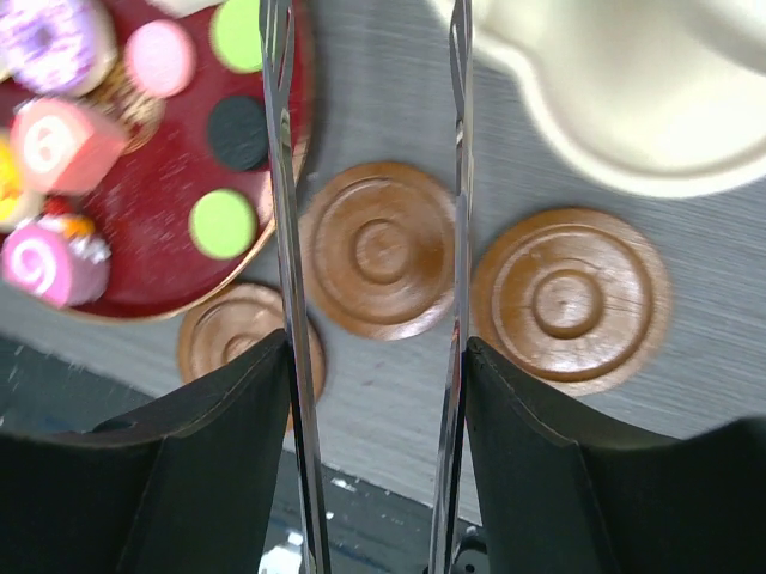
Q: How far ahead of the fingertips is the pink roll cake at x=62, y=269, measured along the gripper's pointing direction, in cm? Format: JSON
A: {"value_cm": 12.3}
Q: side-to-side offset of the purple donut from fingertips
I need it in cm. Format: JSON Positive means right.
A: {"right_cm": -20.9}
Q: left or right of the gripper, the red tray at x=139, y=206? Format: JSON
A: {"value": "left"}
